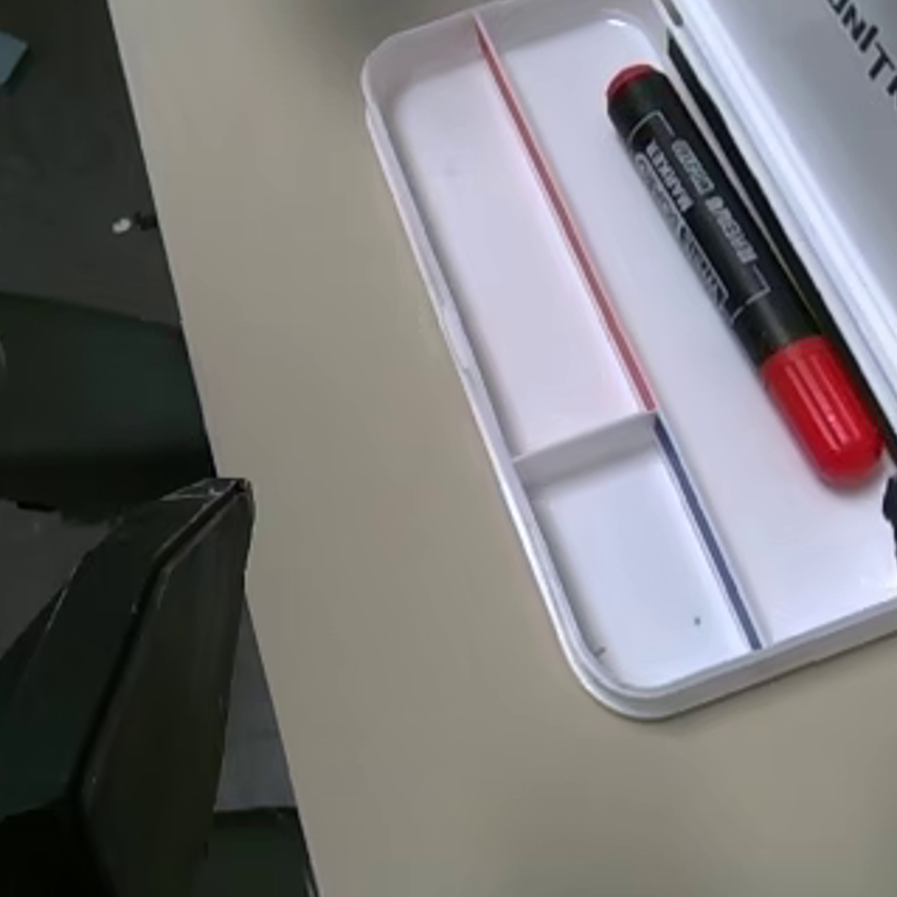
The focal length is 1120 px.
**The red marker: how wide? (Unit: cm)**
1.7 cm

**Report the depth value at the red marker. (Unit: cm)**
25.4 cm

